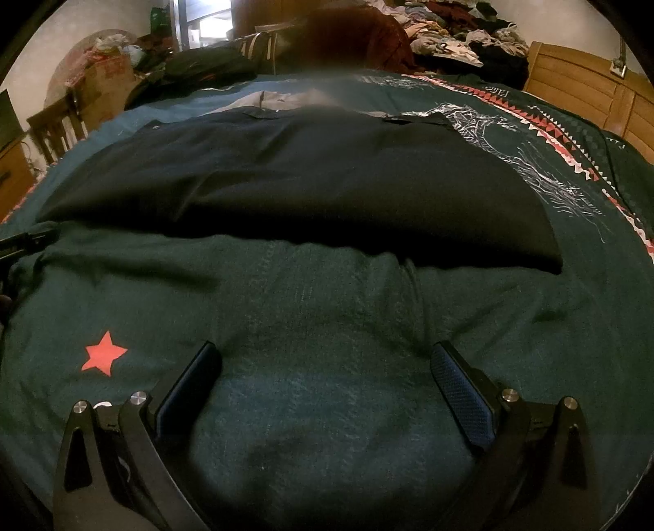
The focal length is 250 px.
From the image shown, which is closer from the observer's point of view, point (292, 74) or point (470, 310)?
point (470, 310)

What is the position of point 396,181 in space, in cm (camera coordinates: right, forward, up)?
(3.6, 11.8, 4.6)

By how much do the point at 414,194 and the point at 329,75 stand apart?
0.898 m

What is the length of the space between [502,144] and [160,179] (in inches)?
15.19

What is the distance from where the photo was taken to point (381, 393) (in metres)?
0.078

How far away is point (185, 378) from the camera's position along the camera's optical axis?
7.2cm

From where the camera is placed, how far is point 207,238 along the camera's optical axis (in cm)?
12.7

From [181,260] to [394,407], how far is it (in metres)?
0.121

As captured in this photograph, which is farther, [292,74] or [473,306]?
[292,74]

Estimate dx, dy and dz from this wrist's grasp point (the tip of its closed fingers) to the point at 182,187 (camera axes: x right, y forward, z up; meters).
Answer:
(-0.089, 0.002, 0.089)

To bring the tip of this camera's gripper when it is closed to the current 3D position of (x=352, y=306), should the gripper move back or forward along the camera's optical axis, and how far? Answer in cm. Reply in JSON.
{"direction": "back", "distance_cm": 2.9}

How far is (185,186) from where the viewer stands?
5.17 inches

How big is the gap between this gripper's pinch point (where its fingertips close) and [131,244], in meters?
0.144

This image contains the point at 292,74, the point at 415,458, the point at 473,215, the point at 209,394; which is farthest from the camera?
the point at 292,74

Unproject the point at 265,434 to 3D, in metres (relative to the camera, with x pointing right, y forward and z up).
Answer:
(-0.019, 0.068, -0.052)

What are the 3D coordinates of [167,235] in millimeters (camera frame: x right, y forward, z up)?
(-100, 137, 24)

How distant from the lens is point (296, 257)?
0.115m

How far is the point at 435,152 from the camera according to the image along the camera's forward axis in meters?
0.149

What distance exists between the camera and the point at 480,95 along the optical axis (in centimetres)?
53.2

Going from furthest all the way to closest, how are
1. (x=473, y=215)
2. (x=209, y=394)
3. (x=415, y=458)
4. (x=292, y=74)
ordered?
(x=292, y=74), (x=473, y=215), (x=209, y=394), (x=415, y=458)

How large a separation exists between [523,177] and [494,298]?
7.51 inches

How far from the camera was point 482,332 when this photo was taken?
0.307 ft

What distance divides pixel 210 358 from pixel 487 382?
0.101 m

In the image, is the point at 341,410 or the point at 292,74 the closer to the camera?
the point at 341,410

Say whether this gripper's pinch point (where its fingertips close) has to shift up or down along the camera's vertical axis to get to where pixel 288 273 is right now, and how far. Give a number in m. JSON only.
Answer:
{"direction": "up", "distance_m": 0.036}

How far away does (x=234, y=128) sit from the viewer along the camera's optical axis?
0.192m

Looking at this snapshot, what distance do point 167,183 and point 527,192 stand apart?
9.42 inches
